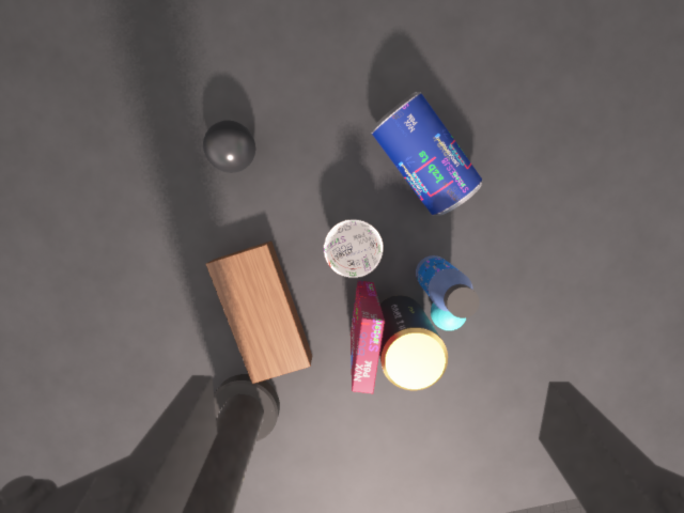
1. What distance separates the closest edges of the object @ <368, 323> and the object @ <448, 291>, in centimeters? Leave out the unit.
5
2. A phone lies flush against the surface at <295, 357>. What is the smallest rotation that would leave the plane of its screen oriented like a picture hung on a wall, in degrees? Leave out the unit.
90
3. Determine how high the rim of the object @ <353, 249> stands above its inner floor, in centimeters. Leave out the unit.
5
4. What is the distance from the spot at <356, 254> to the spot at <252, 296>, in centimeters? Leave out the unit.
13
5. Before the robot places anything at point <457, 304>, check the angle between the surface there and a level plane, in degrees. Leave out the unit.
0
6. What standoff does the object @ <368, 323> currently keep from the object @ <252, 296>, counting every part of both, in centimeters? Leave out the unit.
6
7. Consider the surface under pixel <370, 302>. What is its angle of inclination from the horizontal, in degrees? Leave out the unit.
90
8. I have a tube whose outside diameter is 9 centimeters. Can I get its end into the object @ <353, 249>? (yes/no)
No.
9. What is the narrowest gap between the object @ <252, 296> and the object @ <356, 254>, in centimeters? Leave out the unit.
6
